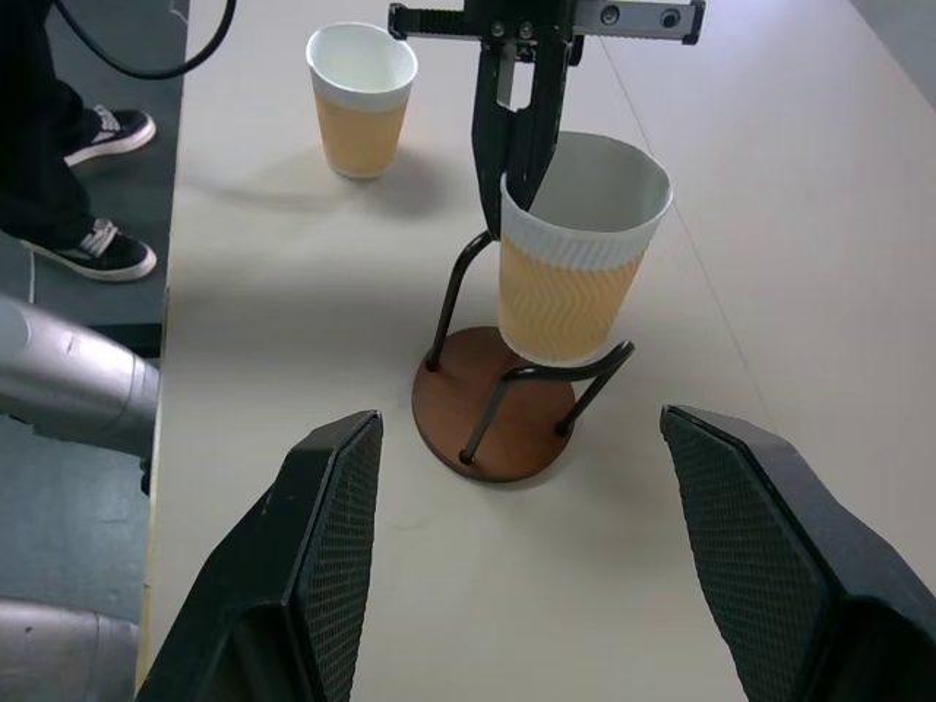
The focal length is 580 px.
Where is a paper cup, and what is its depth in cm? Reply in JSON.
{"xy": [361, 69], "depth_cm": 42.6}
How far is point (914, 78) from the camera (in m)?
0.692
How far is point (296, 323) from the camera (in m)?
0.370
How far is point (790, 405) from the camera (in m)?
0.415
